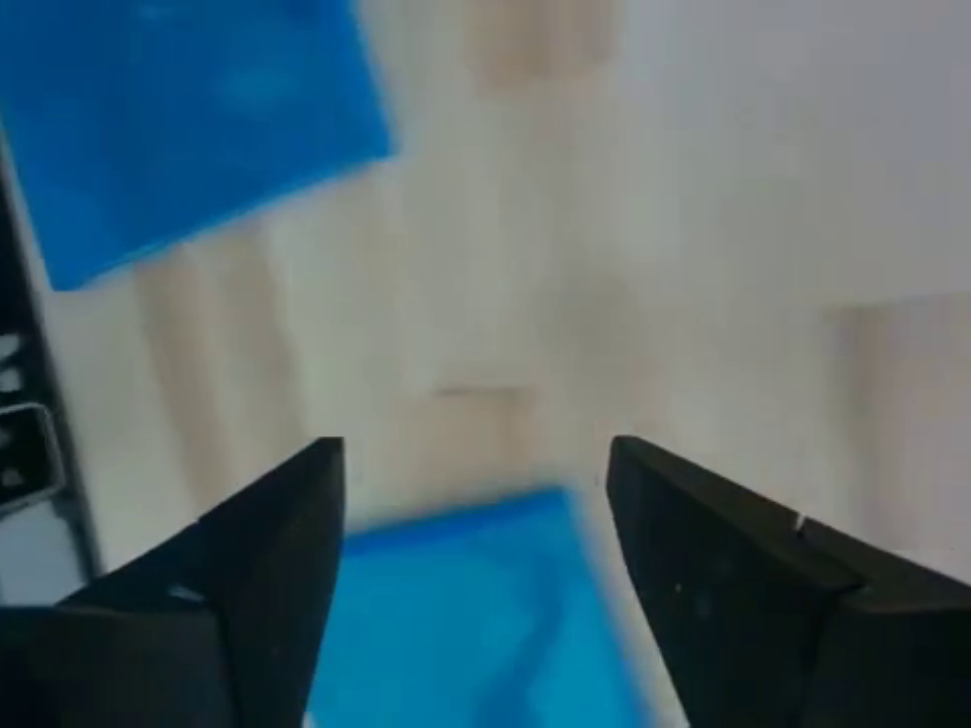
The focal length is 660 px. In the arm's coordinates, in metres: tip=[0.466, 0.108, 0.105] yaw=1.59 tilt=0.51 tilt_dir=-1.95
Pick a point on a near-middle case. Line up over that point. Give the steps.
Near-middle case: at (474, 605)
Going straight down, the gripper lands at: (626, 370)
Error right in the picture: about -0.052 m
Error up in the picture: about -0.095 m
Picture right, in the arm's axes = (cos(yaw), sin(yaw)) = (cos(1.59), sin(1.59)) = (-0.019, 1.000)
Picture up, in the arm's axes = (-sin(yaw), cos(yaw)) = (-1.000, -0.019)
Move = error right * picture right + error up * picture up = -0.052 * (-0.019, 1.000) + (-0.095) * (-1.000, -0.019) = (0.096, -0.050) m
Target = tip + move = (0.466, 0.108) + (0.096, -0.050) = (0.562, 0.058) m
Distance to move = sqrt(0.096^2 + (-0.050)^2) = 0.108 m
Lined up to begin with (within 0.02 m)? 0.108 >= 0.02, so no
